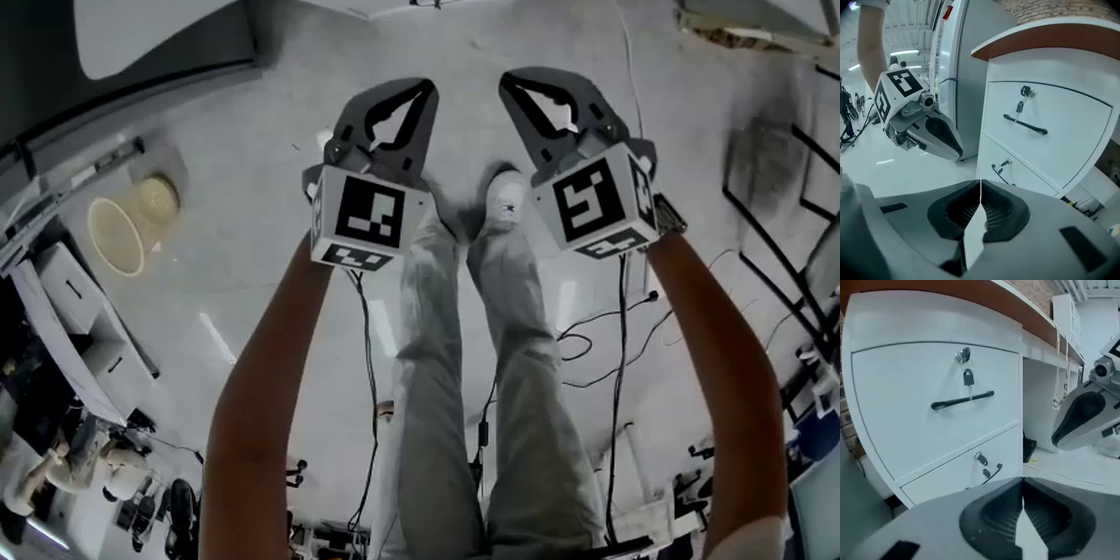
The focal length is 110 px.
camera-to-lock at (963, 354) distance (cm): 17.3
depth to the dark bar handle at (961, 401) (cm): 18.9
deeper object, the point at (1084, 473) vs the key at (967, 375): point at (1084, 473)
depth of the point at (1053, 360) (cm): 37.0
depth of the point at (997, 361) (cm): 21.6
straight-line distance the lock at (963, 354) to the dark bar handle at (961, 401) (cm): 7.4
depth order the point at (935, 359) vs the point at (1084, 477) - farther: point at (1084, 477)
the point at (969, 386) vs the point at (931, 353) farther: point at (969, 386)
